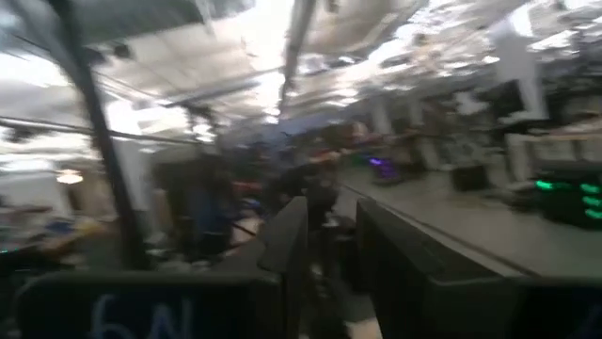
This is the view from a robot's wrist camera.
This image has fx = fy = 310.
Operator: I'd like the distance from the camera to the spot at pixel [30, 198]. [cm] A rough figure will do. Spell it out.
Robot: three hundred seventy-eight centimetres
Operator: What's the distance between the spot at pixel [356, 109] and the spot at pixel [514, 69]? [cm] A rough figure will do. Spell it out.
Robot: two hundred thirty-six centimetres
Operator: Depth estimate for the spot at pixel [501, 57], please. [cm] A rough figure will do. Spell it out.
Robot: four hundred thirty-nine centimetres
Operator: checking depth order, the spot at pixel [562, 225] or the spot at pixel [356, 109] nearer the camera?
Robot: the spot at pixel [562, 225]
Operator: How much distance separates the camera from the spot at pixel [514, 69]? [cm] A rough figure will do. Spell it out.
Robot: four hundred twenty-four centimetres
Operator: At what distance from the camera does the spot at pixel [180, 103] appear? [cm] A rough figure will do. Spell it out.
Robot: four hundred seventy-eight centimetres
Operator: Depth estimate for the spot at pixel [575, 104], please. [cm] A rough figure will do. Spell it out.
Robot: three hundred seventy-nine centimetres
